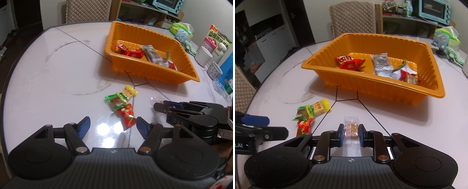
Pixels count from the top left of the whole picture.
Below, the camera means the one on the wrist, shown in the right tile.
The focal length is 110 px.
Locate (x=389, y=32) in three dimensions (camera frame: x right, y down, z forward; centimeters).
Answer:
(44.9, -79.9, 104.5)

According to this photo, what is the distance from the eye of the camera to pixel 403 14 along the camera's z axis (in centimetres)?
67.0

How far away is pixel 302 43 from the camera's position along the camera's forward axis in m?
2.598

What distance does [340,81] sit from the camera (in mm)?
226

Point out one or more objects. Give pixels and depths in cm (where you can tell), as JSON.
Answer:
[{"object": "tissue pack", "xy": [454, 42]}, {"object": "clear-wrapped brown candy", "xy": [352, 129]}, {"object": "quilted chair", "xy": [352, 19], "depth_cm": 82.5}, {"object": "orange tray", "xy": [351, 81], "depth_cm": 20.5}]

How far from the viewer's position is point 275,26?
1674 mm

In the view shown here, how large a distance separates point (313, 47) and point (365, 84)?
394 millimetres

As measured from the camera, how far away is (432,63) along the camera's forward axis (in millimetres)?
167

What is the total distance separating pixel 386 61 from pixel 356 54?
122 millimetres

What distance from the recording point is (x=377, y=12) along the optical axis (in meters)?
0.697

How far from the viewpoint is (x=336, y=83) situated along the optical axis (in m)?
0.239

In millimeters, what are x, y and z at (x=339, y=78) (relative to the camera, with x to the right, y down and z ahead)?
(-23, -43, 212)

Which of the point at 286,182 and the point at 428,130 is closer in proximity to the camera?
the point at 286,182

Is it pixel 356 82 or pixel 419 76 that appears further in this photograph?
pixel 419 76

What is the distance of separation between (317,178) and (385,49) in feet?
1.109

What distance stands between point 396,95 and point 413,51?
0.179 metres

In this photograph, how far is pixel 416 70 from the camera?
250 millimetres
